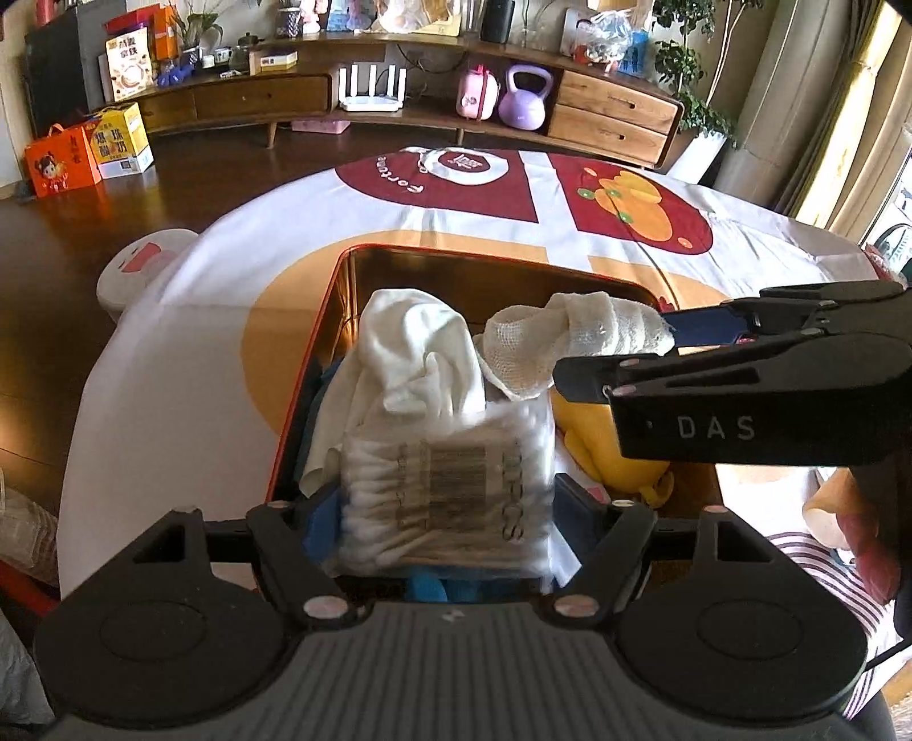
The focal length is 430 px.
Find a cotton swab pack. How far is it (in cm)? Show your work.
Location: (457, 495)
Edges: (344, 487), (552, 487)
Span in pixels = 552 - 344 = 208 px
Real span ≈ 6.7 cm
Depth = focal length * real span / span in pixels = 430 * 6.7 / 208 = 13.9 cm
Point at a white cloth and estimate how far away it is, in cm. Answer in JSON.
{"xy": [520, 346], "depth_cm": 16.7}
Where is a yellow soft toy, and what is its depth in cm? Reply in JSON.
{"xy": [590, 436], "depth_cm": 19.5}
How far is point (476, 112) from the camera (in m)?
1.379
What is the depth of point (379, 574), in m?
0.125
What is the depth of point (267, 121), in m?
1.351
